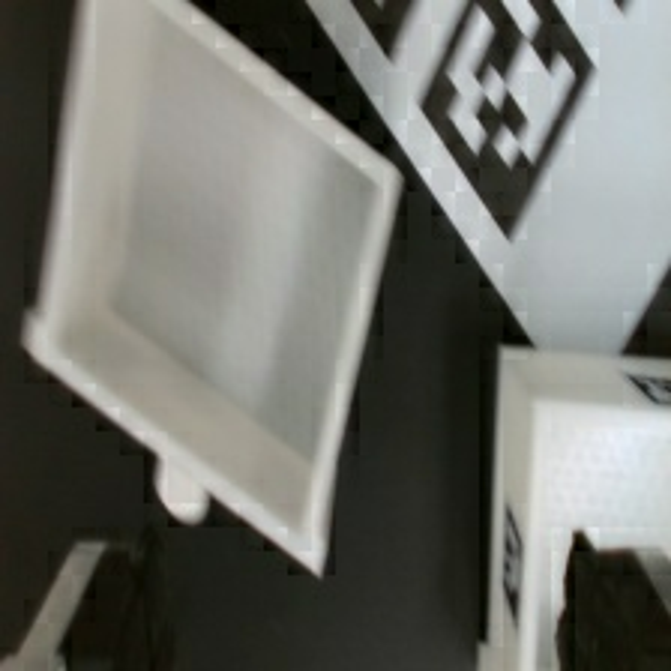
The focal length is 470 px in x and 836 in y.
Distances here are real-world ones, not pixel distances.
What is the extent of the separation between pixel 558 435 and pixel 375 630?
0.094 metres

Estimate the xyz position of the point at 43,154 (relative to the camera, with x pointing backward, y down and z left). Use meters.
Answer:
(-0.203, -0.042, 0.127)

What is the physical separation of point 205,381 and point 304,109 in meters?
0.091

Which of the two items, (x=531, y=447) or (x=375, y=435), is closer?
(x=531, y=447)

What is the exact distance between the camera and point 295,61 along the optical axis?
0.628 feet

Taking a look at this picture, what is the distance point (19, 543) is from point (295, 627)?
5.30 inches

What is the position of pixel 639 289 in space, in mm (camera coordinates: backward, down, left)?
(-193, -9, -121)

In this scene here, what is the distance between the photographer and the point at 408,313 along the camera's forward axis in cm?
20.1

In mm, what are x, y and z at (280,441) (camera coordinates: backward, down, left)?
(-209, 28, 27)

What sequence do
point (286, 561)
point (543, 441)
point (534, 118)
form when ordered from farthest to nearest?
point (286, 561) > point (534, 118) > point (543, 441)

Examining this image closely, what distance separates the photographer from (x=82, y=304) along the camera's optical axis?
187 millimetres

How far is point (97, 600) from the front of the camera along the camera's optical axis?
7.3cm

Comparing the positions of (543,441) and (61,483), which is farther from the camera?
(61,483)

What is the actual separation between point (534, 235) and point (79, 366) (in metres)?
0.179

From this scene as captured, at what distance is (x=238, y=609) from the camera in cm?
22.3

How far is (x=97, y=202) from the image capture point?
179mm

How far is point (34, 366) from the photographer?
0.707ft

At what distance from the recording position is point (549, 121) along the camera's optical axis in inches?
7.37

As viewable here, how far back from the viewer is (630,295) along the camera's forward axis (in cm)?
19.3

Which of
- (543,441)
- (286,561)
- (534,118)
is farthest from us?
(286,561)

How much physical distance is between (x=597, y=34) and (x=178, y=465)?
186mm

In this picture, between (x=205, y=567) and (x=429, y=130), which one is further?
(x=205, y=567)

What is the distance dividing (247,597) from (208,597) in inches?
0.73
